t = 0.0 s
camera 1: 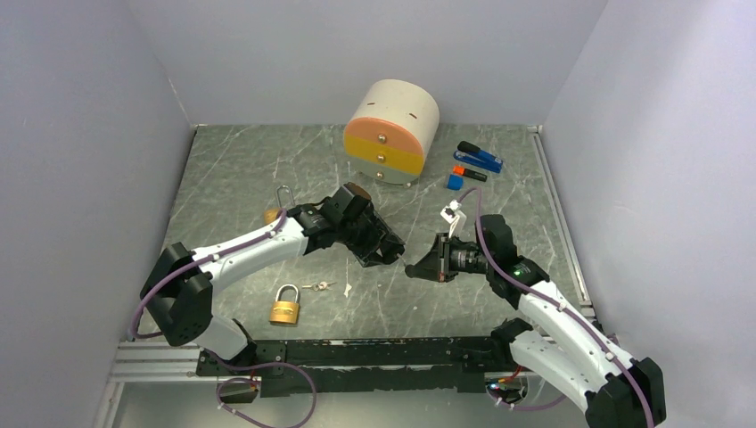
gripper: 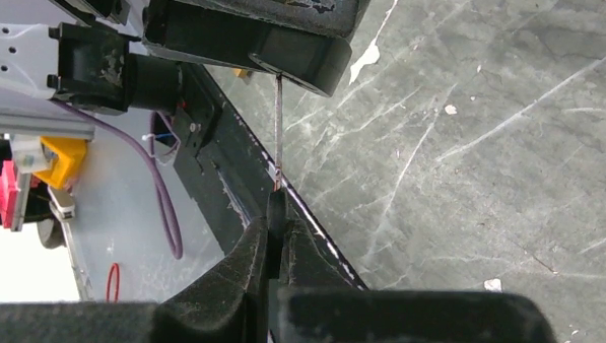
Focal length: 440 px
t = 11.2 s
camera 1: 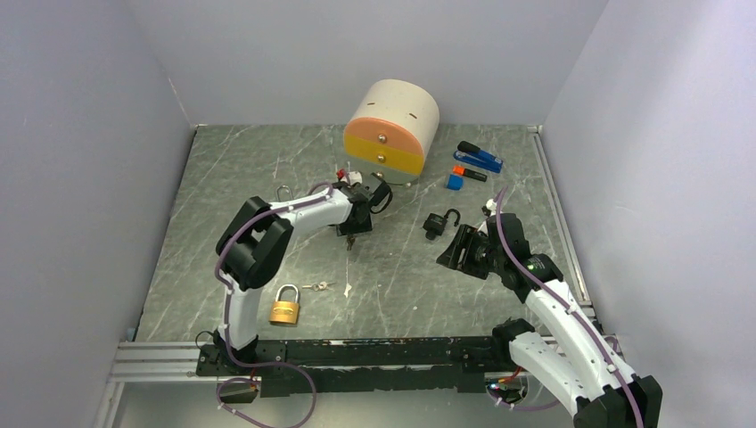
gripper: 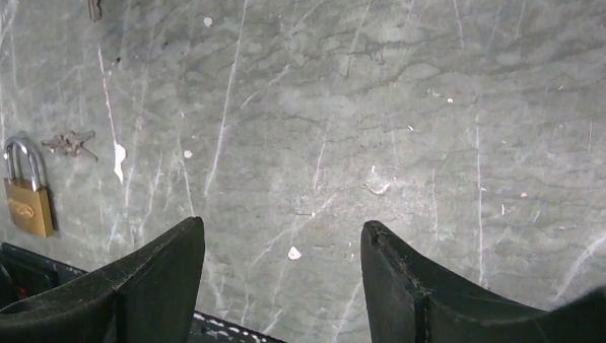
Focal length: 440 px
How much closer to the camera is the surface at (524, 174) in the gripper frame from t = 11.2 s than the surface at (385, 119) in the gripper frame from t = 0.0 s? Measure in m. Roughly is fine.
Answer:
0.10 m
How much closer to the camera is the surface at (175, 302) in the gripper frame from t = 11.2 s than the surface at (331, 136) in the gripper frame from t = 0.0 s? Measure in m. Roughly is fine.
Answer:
0.24 m
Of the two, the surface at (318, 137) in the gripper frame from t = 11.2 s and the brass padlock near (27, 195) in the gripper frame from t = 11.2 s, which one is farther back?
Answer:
The brass padlock near (27, 195) in the gripper frame from t = 11.2 s
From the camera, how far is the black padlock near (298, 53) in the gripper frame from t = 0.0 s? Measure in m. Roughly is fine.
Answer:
About 0.12 m
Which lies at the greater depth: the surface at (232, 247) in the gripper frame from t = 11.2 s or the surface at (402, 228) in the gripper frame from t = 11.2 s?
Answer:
The surface at (232, 247) in the gripper frame from t = 11.2 s
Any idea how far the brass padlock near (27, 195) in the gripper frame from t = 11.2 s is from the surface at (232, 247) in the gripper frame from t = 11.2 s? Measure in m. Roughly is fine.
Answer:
About 0.26 m
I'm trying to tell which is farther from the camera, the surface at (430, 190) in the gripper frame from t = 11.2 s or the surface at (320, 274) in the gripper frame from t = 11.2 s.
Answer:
The surface at (320, 274) in the gripper frame from t = 11.2 s
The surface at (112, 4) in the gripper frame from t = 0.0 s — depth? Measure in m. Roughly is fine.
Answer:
About 0.15 m
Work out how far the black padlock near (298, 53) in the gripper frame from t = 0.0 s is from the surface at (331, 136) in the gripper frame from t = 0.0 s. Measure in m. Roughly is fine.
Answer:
About 0.23 m
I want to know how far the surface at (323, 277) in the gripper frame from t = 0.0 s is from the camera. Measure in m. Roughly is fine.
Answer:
About 0.09 m
